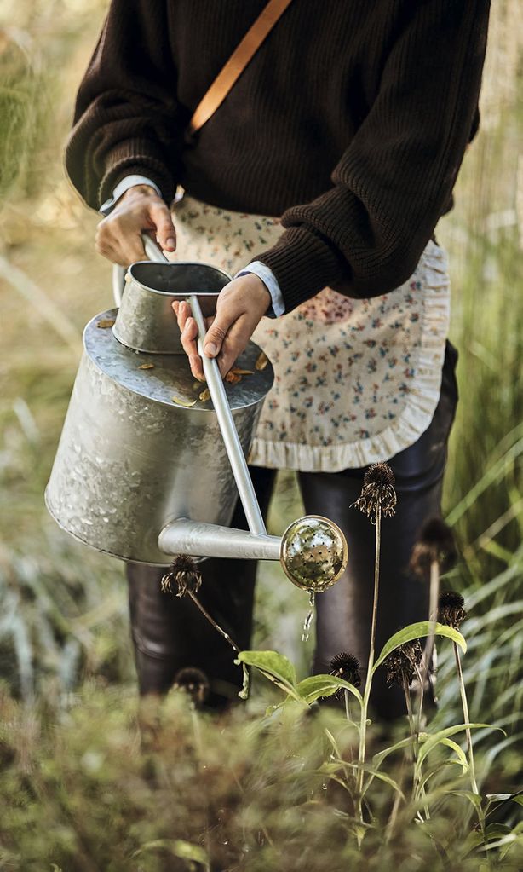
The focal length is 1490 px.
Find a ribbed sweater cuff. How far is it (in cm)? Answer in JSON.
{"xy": [301, 265], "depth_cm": 181.9}
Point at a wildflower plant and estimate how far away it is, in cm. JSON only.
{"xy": [397, 673], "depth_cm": 160.1}
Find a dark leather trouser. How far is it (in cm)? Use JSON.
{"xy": [336, 608], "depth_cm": 208.6}
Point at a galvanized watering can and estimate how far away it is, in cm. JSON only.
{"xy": [171, 441], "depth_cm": 173.9}
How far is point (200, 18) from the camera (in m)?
2.027
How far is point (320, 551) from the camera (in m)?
1.458
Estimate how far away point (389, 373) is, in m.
2.062
